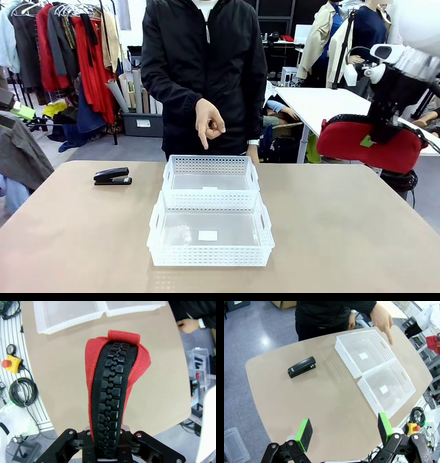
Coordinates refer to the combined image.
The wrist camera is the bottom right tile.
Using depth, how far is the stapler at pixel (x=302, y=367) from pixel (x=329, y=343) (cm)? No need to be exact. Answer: About 23cm apart.
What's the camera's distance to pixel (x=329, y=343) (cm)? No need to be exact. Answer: The camera is 61cm from pixel (x=329, y=343).
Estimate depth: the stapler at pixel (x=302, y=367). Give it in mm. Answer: It's about 460mm away.
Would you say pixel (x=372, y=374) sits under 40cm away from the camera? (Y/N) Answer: N
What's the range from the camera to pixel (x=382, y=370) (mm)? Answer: About 638mm from the camera.
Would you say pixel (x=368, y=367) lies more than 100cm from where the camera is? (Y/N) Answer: N
